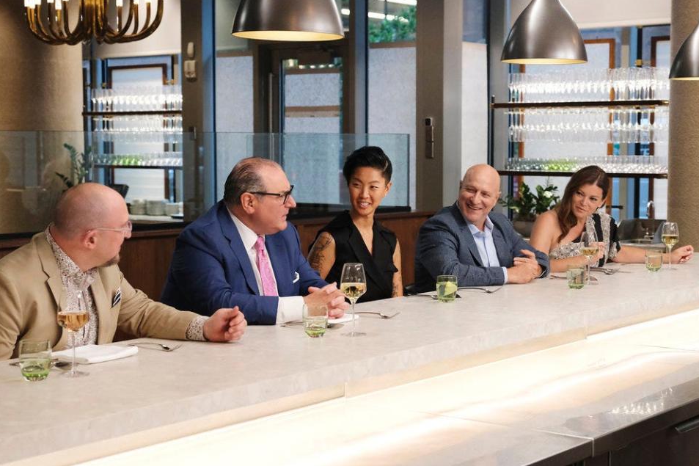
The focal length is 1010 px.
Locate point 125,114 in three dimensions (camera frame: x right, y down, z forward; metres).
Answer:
(-2.49, -1.32, 11.23)

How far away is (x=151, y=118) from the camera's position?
11.2 metres

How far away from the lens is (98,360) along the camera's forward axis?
8.45 ft

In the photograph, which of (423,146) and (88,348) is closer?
(88,348)

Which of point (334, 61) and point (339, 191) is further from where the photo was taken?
point (334, 61)

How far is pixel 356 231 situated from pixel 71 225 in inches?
67.4

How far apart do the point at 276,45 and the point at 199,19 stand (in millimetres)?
910

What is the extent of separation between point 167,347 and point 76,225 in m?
0.59

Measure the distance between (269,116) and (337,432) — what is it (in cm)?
835

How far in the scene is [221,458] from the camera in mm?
2367

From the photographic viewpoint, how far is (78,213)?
3.14 m

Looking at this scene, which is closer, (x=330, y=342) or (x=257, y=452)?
(x=257, y=452)

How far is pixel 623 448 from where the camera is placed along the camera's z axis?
9.49 feet

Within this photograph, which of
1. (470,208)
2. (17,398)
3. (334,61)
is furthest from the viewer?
(334,61)

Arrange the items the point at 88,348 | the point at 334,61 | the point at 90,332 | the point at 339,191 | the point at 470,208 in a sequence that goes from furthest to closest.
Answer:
the point at 334,61
the point at 339,191
the point at 470,208
the point at 90,332
the point at 88,348

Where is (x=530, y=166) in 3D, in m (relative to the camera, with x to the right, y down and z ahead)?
(1.72, -0.63, 9.59)

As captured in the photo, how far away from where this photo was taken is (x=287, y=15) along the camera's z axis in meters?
3.63

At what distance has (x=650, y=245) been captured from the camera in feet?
24.0

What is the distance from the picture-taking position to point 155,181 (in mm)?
8124

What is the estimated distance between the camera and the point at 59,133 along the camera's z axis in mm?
6648

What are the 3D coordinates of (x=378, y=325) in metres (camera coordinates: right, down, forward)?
(0.09, 0.29, 3.20)

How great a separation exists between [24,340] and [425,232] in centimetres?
252

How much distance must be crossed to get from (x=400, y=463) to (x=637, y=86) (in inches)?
277
